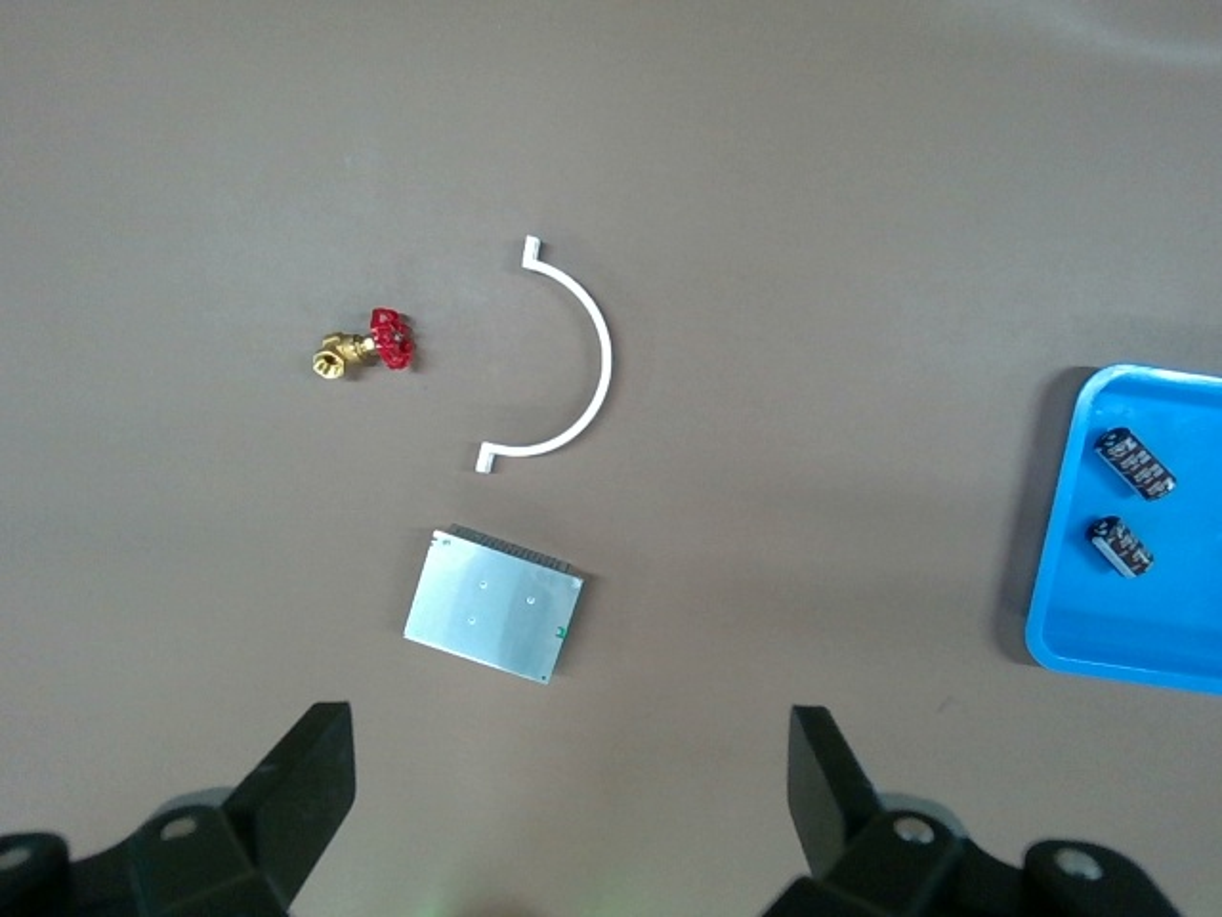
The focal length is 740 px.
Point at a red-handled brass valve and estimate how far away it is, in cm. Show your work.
Pixel: (388, 339)
Edges: (318, 348), (411, 335)
Apparent size = sqrt((411 - 318)**2 + (348 - 335)**2) = 94 px
Physical size ~ 7.6 cm
Depth = focal length * physical size / apparent size = 740 * 7.6 / 94 = 59.8 cm
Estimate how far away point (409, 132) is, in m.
0.61
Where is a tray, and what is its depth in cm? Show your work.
Pixel: (1148, 629)
Edges: (1121, 678), (1165, 372)
Apparent size = sqrt((1165 - 1121)**2 + (678 - 372)**2) = 309 px
Physical size ~ 26.0 cm
Depth = focal length * physical size / apparent size = 740 * 26.0 / 309 = 62.3 cm
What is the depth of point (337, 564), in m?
0.66
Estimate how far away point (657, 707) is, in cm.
66.8
